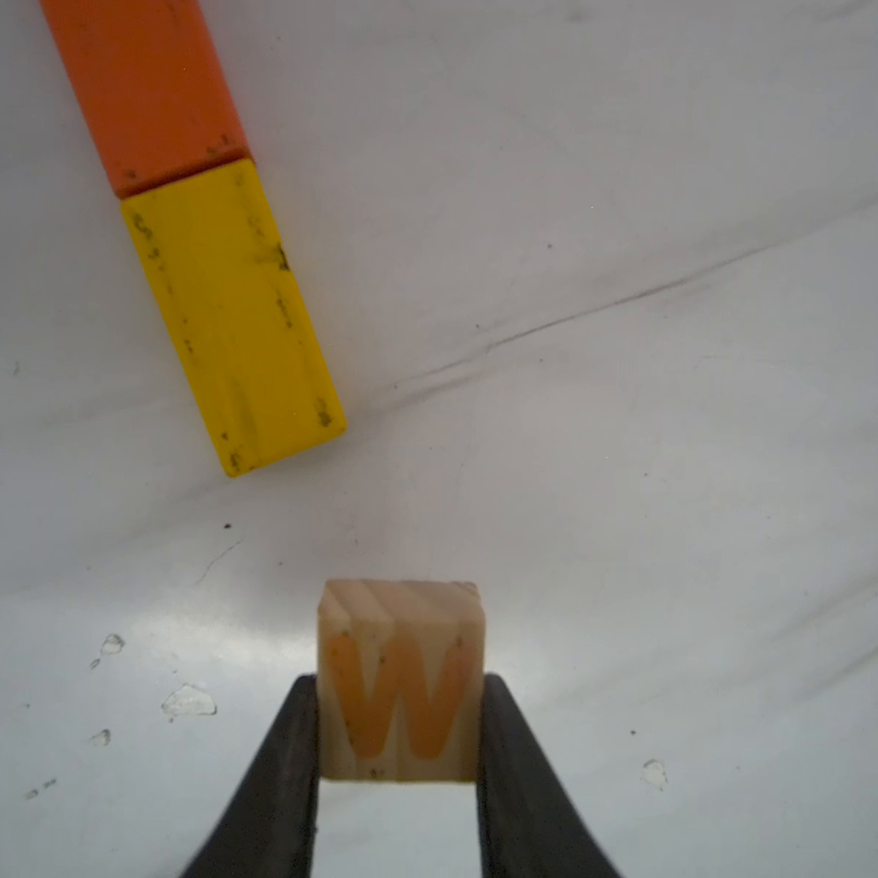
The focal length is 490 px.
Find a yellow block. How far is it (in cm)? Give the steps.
Position in the image: (203, 227)
Edge pixels: (173, 340), (299, 294)
Size in the image = √((299 − 173)² + (340 − 294)²) = 134 px
Actual size ≈ 2.8 cm
Depth = focal length × actual size / size in the image = 490 × 2.8 / 134 = 10.2 cm
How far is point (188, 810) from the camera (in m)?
0.130
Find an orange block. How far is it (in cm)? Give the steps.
Position in the image: (134, 47)
Edge pixels: (79, 101), (215, 54)
Size in the image = √((215 − 79)² + (101 − 54)²) = 144 px
Actual size ≈ 2.8 cm
Depth = focal length × actual size / size in the image = 490 × 2.8 / 144 = 9.5 cm
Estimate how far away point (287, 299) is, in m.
0.105
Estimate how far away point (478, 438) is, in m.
0.130
